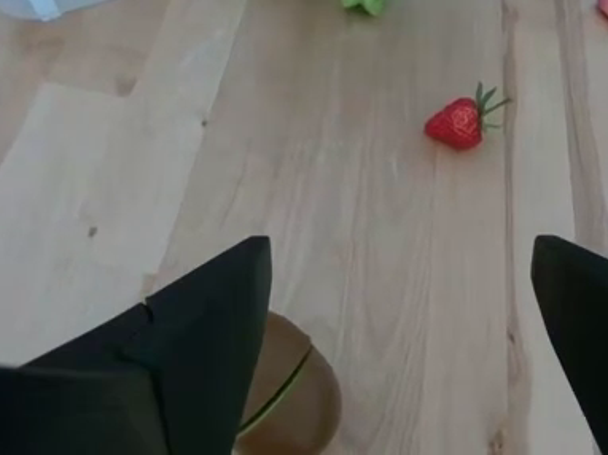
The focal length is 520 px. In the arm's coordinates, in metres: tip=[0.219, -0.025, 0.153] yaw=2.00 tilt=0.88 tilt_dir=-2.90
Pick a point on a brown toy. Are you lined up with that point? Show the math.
Brown toy: at (295, 401)
Where the gripper would land if lowered straight down: (317, 362)
Offset right in the image: about -0.008 m
Offset up in the image: about -0.016 m
Image right, in the arm's axes = (cos(yaw), sin(yaw)) = (cos(2.00), sin(2.00)) = (-0.416, 0.909)
Image up, in the arm's axes = (-sin(yaw), cos(yaw)) = (-0.909, -0.416)
Move = offset right * image right + offset up * image up = -0.008 * (-0.416, 0.909) + (-0.016) * (-0.909, -0.416) = (0.018, -0.001) m
Target = tip + move = (0.219, -0.025) + (0.018, -0.001) = (0.237, -0.026) m
Length of the move = sqrt(0.018^2 + (-0.001)^2) = 0.018 m
Lined up (within 0.02 m)? 0.018 < 0.02, so yes
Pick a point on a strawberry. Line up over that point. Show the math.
Strawberry: at (454, 128)
Where the gripper would land if lowered straight down: (317, 362)
Offset right in the image: about 0.080 m
Offset up in the image: about 0.141 m
Image right, in the arm's axes = (cos(yaw), sin(yaw)) = (cos(2.00), sin(2.00)) = (-0.416, 0.909)
Image up, in the arm's axes = (-sin(yaw), cos(yaw)) = (-0.909, -0.416)
Move = offset right * image right + offset up * image up = 0.080 * (-0.416, 0.909) + 0.141 * (-0.909, -0.416) = (-0.161, 0.014) m
Target = tip + move = (0.219, -0.025) + (-0.161, 0.014) = (0.058, -0.011) m
Length of the move = sqrt((-0.161)^2 + 0.014^2) = 0.162 m
Already lined up (within 0.02 m)? 0.162 >= 0.02, so no
